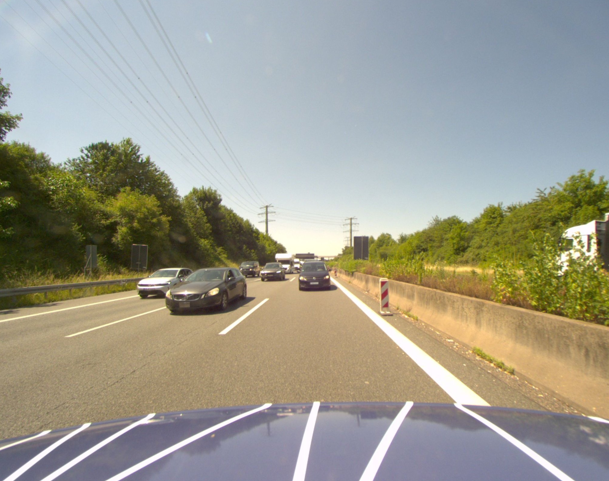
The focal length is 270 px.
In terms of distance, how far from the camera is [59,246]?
19.7 meters

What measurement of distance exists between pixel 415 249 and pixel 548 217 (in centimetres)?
3943

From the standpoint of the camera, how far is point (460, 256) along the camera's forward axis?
46.5 metres

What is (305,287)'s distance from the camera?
14.5m

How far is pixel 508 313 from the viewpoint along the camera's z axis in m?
3.80

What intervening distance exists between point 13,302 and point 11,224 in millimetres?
12061

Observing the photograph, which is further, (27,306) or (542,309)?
(27,306)

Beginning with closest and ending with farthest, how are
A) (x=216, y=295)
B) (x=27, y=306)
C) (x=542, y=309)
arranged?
(x=542, y=309), (x=216, y=295), (x=27, y=306)

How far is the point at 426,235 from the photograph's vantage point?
64041 millimetres

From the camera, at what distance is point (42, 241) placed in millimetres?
19176

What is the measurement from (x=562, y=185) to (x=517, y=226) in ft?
21.4

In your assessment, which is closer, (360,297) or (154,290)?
(360,297)

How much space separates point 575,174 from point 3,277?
5032cm

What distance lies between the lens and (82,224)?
2440cm

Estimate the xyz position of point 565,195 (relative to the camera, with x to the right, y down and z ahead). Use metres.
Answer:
(30.04, -5.06, 30.66)

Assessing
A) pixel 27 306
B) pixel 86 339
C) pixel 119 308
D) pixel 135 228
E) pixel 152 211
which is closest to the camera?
pixel 86 339

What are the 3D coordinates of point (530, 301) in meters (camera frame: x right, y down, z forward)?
(2.86, 0.77, 3.28)

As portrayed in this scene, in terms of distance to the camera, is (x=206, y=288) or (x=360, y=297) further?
(x=360, y=297)

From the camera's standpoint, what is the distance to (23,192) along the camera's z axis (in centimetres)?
2332

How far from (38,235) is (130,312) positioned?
14.4m

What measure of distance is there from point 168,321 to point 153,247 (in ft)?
69.6

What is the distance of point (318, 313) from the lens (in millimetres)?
8676

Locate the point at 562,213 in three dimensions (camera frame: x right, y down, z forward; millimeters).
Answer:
(29193, -3009, 29992)
